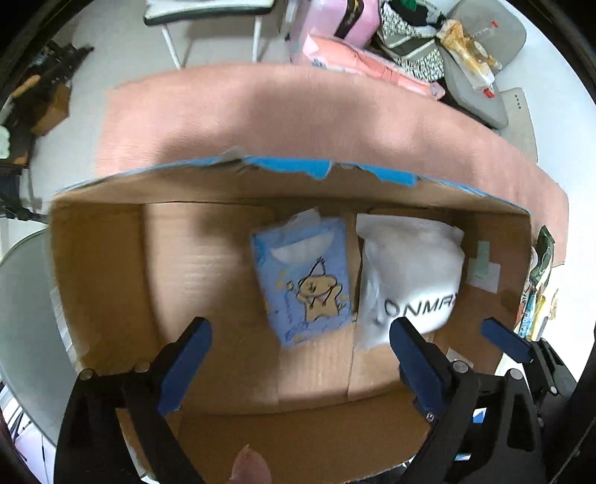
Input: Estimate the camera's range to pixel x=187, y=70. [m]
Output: 0.157 m.
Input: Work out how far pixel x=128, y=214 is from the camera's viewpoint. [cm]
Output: It's 13.8 cm away.
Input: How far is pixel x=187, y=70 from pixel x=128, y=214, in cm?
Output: Around 15.8 cm, point to point.
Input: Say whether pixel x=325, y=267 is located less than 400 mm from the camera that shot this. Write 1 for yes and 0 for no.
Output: 1
